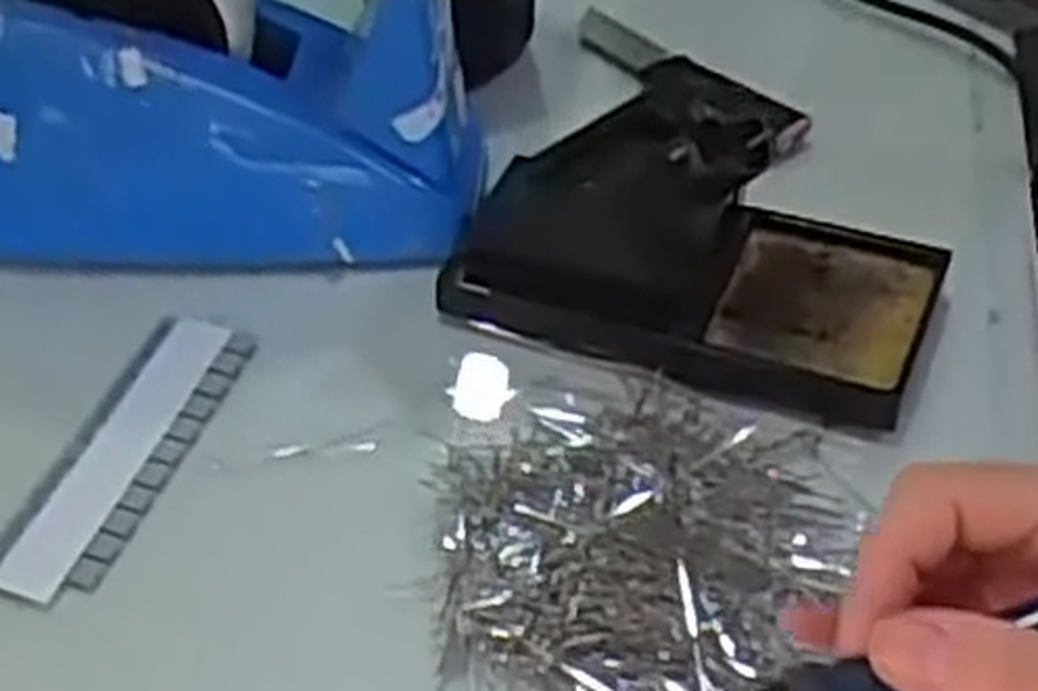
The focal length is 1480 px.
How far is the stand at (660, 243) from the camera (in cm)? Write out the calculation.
Opposite edges: (497, 178), (937, 302)
True size ≈ 14.9 cm
Size in the image = √((937 − 497)² + (302 − 178)²) = 457 px
Distance = focal length × true size / size in the image = 1480 × 14.9 / 457 = 48.3 cm
